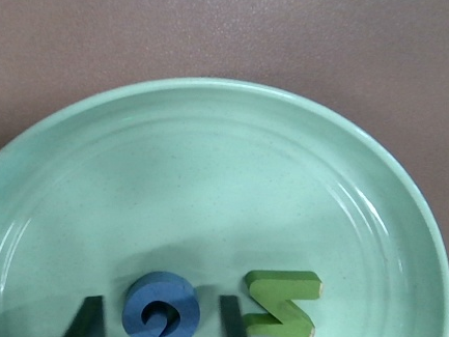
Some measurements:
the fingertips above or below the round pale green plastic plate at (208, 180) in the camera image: below
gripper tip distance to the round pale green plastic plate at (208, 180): 59 mm
